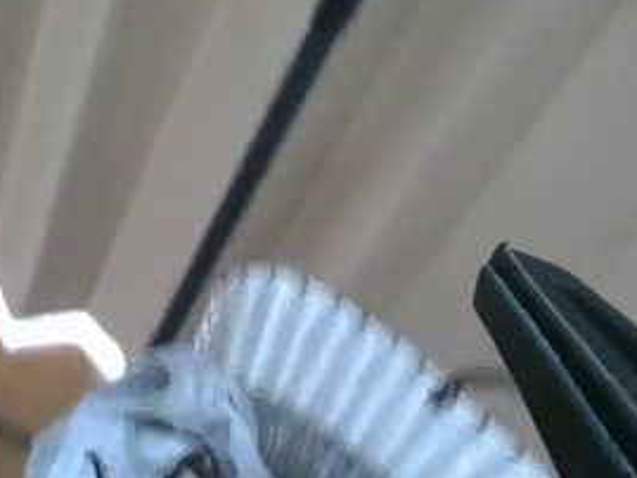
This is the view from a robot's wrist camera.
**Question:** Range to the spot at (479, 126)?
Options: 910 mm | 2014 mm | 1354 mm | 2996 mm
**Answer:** 910 mm

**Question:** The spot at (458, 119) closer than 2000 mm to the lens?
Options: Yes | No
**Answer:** Yes

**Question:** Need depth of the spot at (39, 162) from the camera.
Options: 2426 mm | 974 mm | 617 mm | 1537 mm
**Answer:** 974 mm

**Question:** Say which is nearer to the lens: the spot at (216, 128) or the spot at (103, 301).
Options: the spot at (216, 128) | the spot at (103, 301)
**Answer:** the spot at (216, 128)

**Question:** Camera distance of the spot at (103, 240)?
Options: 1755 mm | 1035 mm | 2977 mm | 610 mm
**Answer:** 1035 mm

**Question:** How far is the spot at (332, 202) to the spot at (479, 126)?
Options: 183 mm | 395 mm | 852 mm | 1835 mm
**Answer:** 183 mm

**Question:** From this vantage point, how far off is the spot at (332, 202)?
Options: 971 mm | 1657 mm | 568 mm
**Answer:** 971 mm

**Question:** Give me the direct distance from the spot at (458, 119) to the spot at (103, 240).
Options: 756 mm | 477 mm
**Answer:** 477 mm

